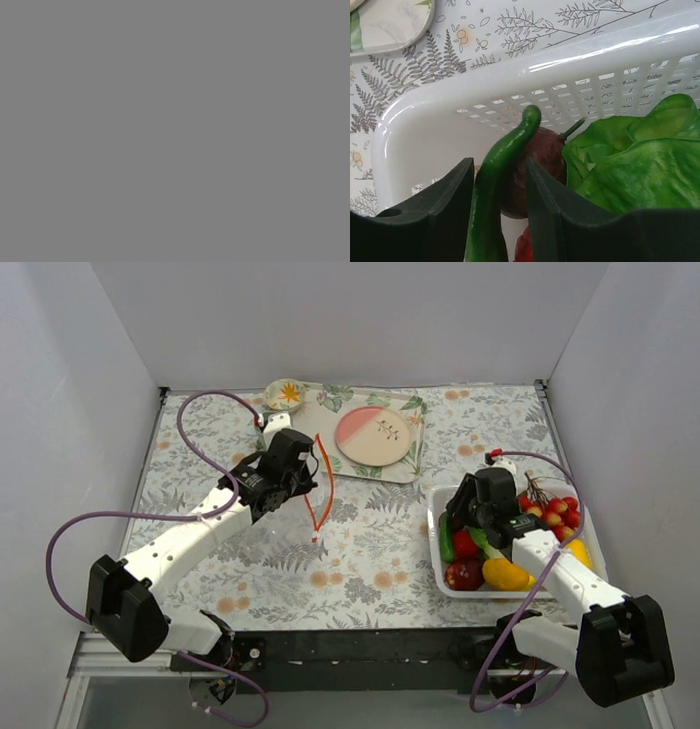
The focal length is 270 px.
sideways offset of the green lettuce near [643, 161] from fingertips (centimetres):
right 6
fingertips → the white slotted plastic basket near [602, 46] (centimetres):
8
